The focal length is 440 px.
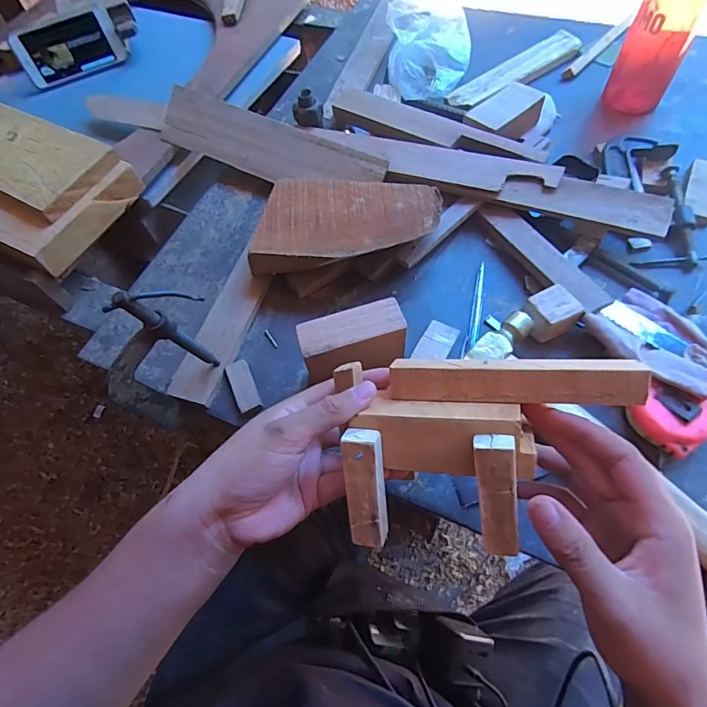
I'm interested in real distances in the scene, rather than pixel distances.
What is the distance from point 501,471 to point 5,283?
58.7 cm

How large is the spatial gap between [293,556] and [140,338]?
324mm

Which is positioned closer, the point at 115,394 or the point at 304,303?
the point at 115,394

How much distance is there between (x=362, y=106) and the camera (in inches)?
22.85

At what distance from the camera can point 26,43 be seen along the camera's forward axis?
0.680m

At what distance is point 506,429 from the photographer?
24.8cm

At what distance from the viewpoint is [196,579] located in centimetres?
27.0

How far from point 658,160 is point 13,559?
140.4 centimetres

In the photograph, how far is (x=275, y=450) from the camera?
0.849 feet

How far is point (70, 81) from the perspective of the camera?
727 millimetres

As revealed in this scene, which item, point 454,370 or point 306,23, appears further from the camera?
point 306,23

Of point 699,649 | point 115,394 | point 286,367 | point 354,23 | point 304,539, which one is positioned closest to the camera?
point 699,649

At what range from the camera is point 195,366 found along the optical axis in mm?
456

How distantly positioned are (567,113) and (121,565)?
702 mm

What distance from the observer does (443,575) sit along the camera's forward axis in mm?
983

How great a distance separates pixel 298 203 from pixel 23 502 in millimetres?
1032

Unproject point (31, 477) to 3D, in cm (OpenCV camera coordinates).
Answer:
(-77.1, 29.7, 105.0)

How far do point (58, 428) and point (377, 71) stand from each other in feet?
3.512

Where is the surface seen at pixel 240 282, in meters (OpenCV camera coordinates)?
(-0.128, -0.080, 0.496)

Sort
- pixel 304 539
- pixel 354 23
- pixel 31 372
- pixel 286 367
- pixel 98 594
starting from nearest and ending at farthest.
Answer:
pixel 98 594, pixel 286 367, pixel 304 539, pixel 354 23, pixel 31 372

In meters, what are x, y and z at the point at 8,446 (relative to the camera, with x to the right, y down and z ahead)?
(-0.849, 0.230, 1.080)

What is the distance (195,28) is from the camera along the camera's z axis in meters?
0.863

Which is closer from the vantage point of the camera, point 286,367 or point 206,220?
point 286,367
